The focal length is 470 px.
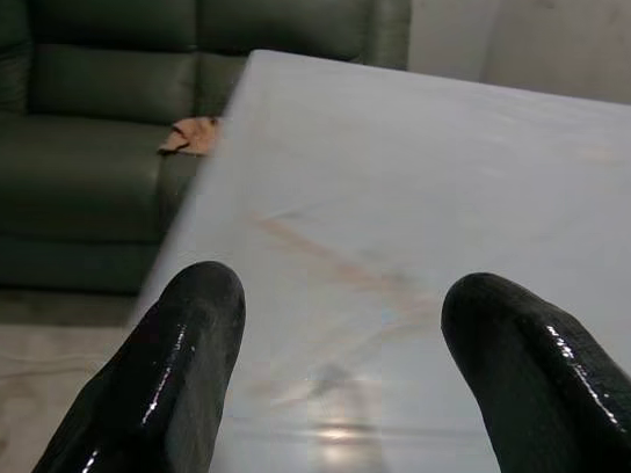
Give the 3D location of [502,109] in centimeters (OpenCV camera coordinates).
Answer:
(27.3, -18.5, 69.7)

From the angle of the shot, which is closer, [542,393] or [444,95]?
[542,393]

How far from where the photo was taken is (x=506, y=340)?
79 millimetres

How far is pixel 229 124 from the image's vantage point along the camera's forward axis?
17.63 inches

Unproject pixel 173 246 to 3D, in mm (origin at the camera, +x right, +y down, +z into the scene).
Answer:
(-77, 5, 256)

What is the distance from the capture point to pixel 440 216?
0.331 m

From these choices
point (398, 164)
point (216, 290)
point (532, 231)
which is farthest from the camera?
point (398, 164)

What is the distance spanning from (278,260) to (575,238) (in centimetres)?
21.3

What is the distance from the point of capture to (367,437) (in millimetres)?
167

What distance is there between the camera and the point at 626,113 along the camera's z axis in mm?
748

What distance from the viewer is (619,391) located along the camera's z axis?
0.203 feet

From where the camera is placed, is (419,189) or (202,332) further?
(419,189)

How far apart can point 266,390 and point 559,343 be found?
0.423ft

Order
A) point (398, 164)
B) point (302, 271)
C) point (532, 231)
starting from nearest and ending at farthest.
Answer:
1. point (302, 271)
2. point (532, 231)
3. point (398, 164)

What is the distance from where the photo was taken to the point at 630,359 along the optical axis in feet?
0.725

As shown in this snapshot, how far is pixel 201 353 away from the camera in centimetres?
7.1

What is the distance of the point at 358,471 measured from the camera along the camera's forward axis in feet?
0.509

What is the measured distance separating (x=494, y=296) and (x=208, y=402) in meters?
0.054

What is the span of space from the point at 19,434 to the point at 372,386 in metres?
0.972

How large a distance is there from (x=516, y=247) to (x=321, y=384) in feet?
0.597

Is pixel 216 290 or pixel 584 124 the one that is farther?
pixel 584 124

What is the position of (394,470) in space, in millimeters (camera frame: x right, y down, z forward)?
(27, 79, 157)

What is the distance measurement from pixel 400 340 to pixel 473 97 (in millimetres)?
608
